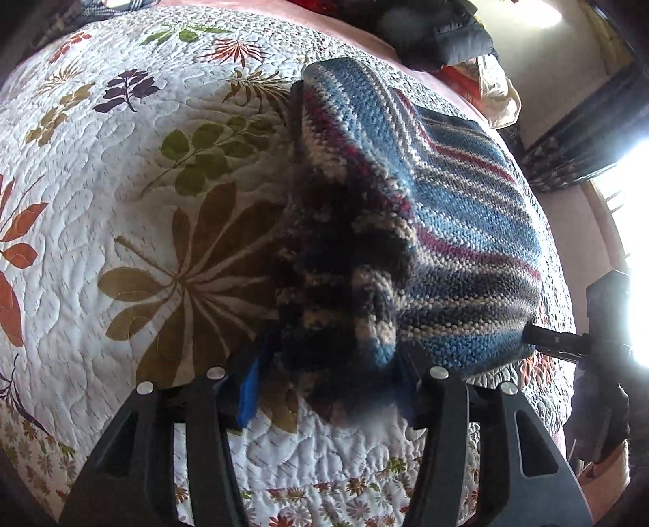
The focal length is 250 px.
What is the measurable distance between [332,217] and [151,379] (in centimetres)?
11.5

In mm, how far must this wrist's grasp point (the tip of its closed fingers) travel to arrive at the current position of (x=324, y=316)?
31

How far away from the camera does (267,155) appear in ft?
0.53

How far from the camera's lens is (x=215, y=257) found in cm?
12.5

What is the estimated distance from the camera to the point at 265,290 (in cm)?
13.2

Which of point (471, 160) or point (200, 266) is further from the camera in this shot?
point (471, 160)

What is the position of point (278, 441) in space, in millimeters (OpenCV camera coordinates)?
(-25, 92, 105)

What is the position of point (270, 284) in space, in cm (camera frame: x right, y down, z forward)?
(-3.1, 1.0, 13.5)

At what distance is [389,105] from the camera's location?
0.14 meters

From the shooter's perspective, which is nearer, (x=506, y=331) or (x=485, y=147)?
(x=506, y=331)

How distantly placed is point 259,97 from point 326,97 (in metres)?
0.12

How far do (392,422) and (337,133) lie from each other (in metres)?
0.17

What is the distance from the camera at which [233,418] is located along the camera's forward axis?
0.06 meters

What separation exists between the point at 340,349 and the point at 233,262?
0.07 metres

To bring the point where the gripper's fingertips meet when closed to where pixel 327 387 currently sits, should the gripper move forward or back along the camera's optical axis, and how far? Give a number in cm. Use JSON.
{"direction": "back", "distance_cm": 3.6}

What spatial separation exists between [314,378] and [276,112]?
0.664 feet

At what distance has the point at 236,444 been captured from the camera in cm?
9.6

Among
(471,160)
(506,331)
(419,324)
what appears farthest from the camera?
(471,160)

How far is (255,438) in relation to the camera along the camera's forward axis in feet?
0.33

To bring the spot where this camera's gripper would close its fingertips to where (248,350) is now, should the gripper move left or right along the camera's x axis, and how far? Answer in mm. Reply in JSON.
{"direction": "left", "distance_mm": 31}

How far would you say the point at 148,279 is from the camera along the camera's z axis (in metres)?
0.10

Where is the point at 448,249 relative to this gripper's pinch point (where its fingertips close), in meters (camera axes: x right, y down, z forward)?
(0.071, -0.044, 0.002)

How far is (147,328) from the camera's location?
9.8cm

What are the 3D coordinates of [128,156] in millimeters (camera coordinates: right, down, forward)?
(-132, -74, 115)

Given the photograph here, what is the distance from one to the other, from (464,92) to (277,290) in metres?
0.95

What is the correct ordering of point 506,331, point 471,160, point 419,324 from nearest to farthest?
1. point 419,324
2. point 506,331
3. point 471,160
